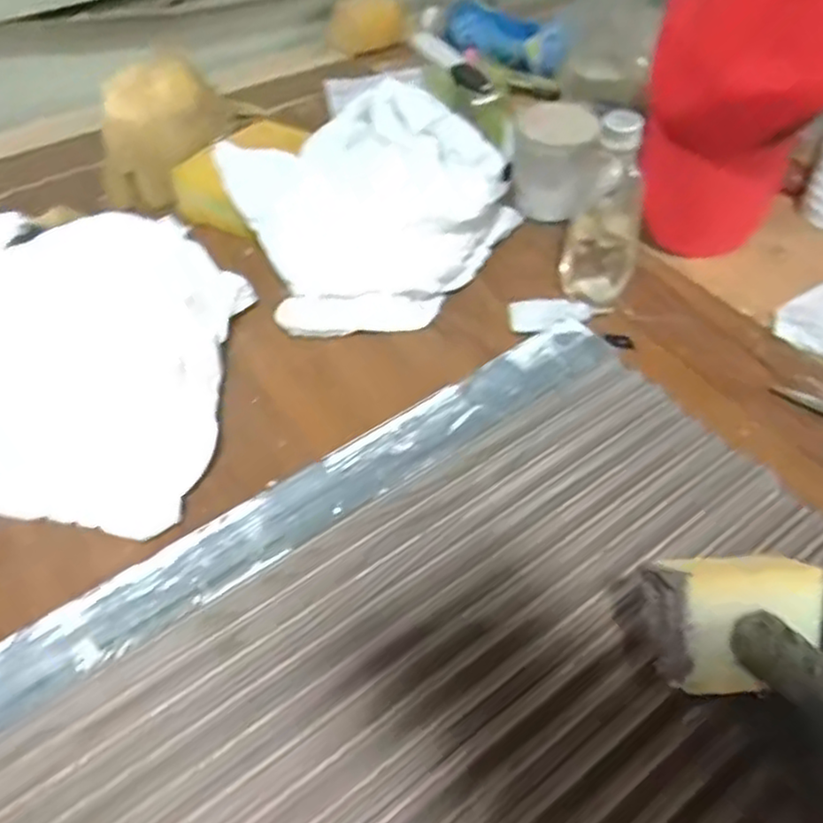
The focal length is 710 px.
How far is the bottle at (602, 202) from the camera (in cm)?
61.4
